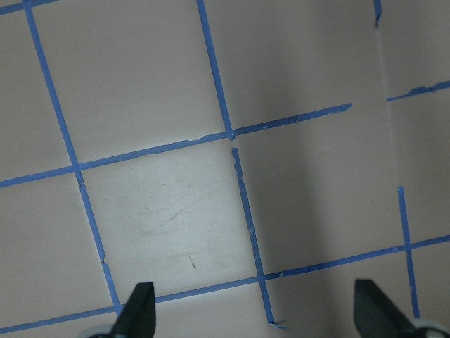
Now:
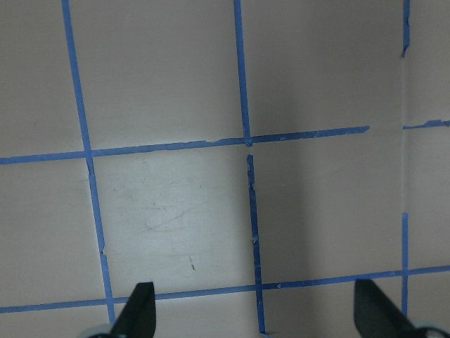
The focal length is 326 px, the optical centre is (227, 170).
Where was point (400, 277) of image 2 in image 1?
[403, 252]
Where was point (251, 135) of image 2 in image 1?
[232, 128]
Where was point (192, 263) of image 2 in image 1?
[192, 262]
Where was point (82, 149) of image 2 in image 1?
[70, 164]
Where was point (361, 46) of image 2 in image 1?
[331, 22]
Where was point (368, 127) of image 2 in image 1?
[351, 104]
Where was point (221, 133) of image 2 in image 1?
[203, 130]
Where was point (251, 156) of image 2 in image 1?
[235, 149]
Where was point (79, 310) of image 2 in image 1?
[90, 320]
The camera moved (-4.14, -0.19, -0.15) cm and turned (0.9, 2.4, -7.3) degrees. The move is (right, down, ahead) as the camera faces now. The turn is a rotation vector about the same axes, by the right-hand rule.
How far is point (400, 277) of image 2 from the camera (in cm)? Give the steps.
In image 1: (403, 252)
Lens distortion: small
Corrected for the turn = (403, 252) rotated by (-0.9, -2.4, 7.3) degrees = (375, 276)
Shift in x = 375 − 400 = -25 px
Pixels from centre = 375 − 227 = 148 px
Depth = (focal length × move right − pixels from centre × move ahead) / shift = (326 × (-4.14) − 148 × (-0.15)) / (-25) = (-1349.64 − (-22.2)) / (-25) = -1327.44 / (-25) = 53.1 cm
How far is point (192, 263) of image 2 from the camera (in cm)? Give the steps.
In image 1: (192, 262)
Lens distortion: small
Corrected for the turn = (192, 262) rotated by (-0.9, -2.4, 7.3) degrees = (166, 262)
Shift in x = 166 − 192 = -26 px
Pixels from centre = 166 − 227 = -61 px
Depth = (focal length × move right − pixels from centre × move ahead) / shift = (326 × (-4.14) − (-61) × (-0.15)) / (-26) = (-1349.64 − 9.15) / (-26) = -1358.79 / (-26) = 52.3 cm
